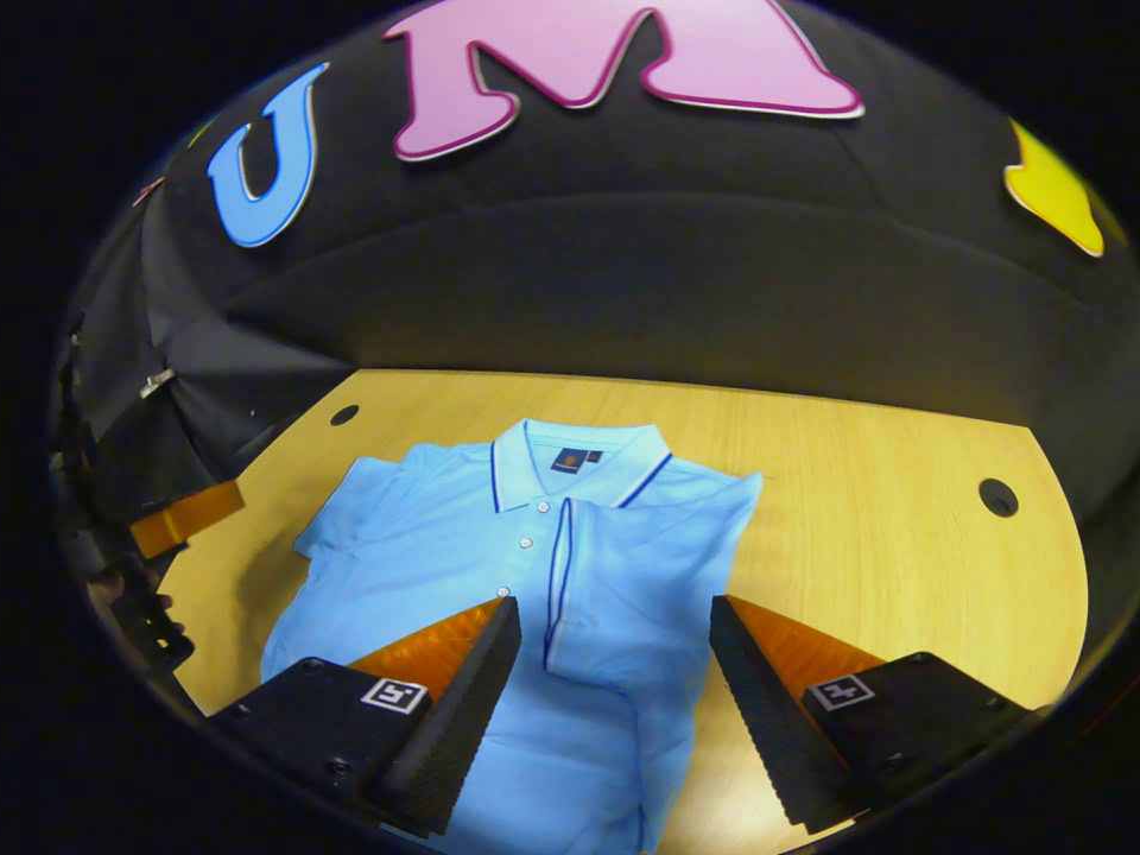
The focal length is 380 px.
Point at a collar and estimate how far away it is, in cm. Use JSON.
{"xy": [638, 455], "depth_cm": 34.5}
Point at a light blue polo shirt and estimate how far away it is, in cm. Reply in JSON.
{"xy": [558, 514], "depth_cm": 30.1}
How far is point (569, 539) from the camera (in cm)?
27.4
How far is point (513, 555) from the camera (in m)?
0.274
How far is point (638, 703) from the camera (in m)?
0.166
